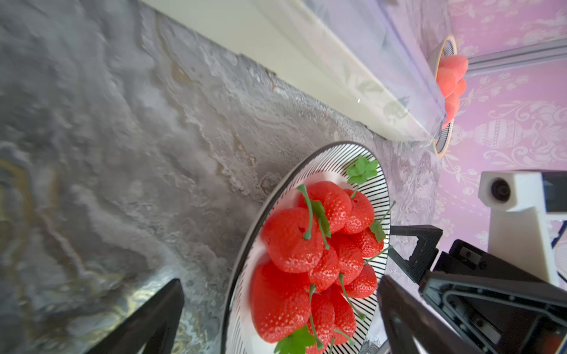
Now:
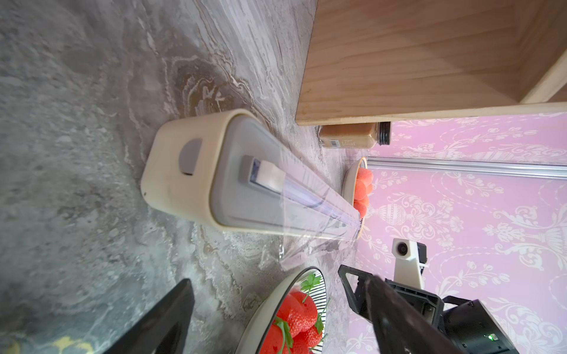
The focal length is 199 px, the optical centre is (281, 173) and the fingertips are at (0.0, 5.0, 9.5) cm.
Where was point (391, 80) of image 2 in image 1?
out of view
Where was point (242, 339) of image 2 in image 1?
[253, 227]
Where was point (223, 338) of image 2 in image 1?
[235, 216]
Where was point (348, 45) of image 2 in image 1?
out of view
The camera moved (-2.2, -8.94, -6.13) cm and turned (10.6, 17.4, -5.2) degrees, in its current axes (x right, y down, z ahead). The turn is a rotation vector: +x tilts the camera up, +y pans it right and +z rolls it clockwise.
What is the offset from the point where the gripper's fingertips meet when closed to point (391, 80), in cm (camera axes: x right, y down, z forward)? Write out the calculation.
Match in image 1: out of view, so can't triangulate
Depth by eye ≈ 21.0 cm
Right of the camera ≈ 11.6 cm
Down from the camera ≈ -9.3 cm
From the fingertips = (right, down, depth) - fingertips = (11.6, -9.3, 21.0) - (0.0, 5.0, 9.5) = (11.6, -14.3, 11.5) cm
Between the fingers? no
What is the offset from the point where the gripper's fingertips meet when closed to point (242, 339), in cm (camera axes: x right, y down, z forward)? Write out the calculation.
Match in image 1: (253, 227)
Lens distortion: small, but non-square pixels can throw off triangulation
Depth by eye ≈ 18.1 cm
Right of the camera ≈ -3.6 cm
Down from the camera ≈ 14.1 cm
From the fingertips = (right, down, depth) - fingertips = (-3.6, 14.1, 18.1) - (0.0, 5.0, 9.5) = (-3.6, 9.1, 8.6) cm
Between the fingers? no
